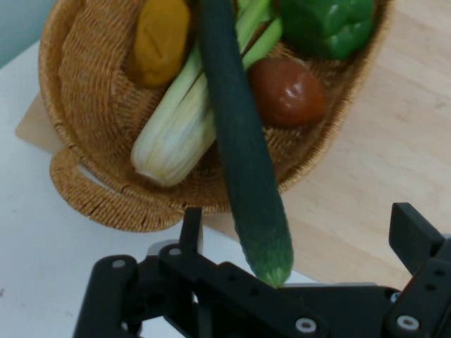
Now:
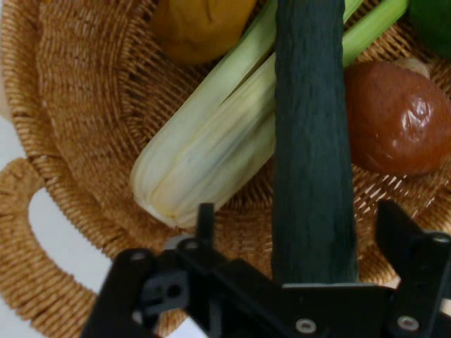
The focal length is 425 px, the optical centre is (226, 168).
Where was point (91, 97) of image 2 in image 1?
[96, 121]
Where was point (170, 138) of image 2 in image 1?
[150, 129]
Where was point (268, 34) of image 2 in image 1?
[199, 59]
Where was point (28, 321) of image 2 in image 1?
[88, 215]
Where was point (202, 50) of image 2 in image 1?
[160, 74]
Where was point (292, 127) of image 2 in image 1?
[219, 99]
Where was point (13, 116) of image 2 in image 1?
[55, 126]
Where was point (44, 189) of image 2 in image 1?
[80, 164]
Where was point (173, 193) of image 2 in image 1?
[159, 160]
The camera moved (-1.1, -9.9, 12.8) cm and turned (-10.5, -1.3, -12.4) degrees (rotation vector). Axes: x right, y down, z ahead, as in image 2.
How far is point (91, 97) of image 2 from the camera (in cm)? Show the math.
In image 1: (96, 121)
Lens distortion: small
Corrected for the turn = (96, 121) rotated by (10.5, 1.3, 12.4) degrees = (123, 13)
Disparity in y = 13 - 97 = -84 px
Pixels from centre = 13 - 168 = -155 px
Depth = (focal length * move down - pixels from centre * move ahead) / disparity = (425 * (-9.9) - (-155) * 12.8) / (-84) = (-4207.5 - (-1984)) / (-84) = -2223.5 / (-84) = 26.5 cm
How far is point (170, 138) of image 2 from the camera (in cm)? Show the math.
In image 1: (150, 129)
Lens distortion: small
Corrected for the turn = (150, 129) rotated by (10.5, 1.3, 12.4) degrees = (176, 34)
Disparity in y = 34 - 138 = -104 px
Pixels from centre = 34 - 168 = -134 px
Depth = (focal length * move down - pixels from centre * move ahead) / disparity = (425 * (-9.9) - (-134) * 12.8) / (-104) = (-4207.5 - (-1715.2)) / (-104) = -2492.3 / (-104) = 24.0 cm
